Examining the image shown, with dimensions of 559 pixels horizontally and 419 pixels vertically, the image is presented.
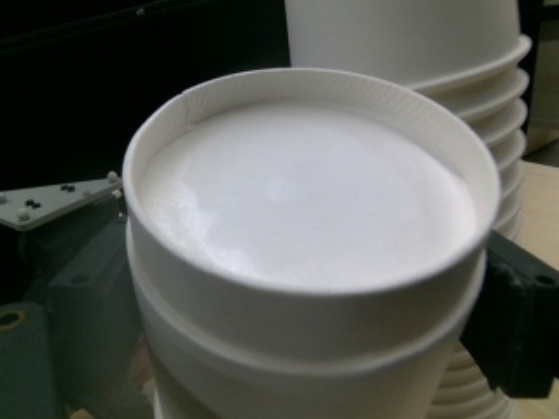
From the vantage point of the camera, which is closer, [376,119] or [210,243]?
[210,243]

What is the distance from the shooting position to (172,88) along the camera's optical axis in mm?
1175

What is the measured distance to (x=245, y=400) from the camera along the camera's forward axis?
63 mm

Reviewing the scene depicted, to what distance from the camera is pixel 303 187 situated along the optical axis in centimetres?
7.9

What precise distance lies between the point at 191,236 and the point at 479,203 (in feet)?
0.176

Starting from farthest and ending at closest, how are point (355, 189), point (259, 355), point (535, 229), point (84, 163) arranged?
point (84, 163) > point (535, 229) > point (355, 189) > point (259, 355)

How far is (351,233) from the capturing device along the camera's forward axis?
72 millimetres

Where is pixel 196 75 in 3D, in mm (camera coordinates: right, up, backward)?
(-266, 426, -1192)

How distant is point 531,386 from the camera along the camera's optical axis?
0.256ft

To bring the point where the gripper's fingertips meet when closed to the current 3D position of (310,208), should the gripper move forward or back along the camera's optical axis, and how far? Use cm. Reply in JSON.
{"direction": "back", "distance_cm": 3.7}

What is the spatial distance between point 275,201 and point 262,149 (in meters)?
0.015

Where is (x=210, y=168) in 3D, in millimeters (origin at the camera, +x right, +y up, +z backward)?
(-15, 9, -81)

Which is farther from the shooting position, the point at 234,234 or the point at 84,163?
the point at 84,163

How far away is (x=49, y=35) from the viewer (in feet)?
3.315

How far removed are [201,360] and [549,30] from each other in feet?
5.908

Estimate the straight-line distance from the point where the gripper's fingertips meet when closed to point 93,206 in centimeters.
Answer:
15.9

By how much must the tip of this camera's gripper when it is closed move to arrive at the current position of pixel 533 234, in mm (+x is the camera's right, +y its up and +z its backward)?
(247, -16, -273)

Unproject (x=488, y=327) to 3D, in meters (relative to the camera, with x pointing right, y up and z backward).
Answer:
(0.044, -0.025, -0.082)

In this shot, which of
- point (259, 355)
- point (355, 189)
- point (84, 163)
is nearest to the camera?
point (259, 355)

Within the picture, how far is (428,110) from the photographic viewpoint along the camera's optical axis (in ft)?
0.284

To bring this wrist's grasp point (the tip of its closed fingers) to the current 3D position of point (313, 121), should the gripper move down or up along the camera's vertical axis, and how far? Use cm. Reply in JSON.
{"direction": "up", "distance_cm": 3.0}

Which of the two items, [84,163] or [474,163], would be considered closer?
[474,163]

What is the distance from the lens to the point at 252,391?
0.200 feet

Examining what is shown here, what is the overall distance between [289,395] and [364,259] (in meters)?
0.026

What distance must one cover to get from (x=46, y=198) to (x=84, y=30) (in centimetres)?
106.0

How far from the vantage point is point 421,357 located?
0.209ft
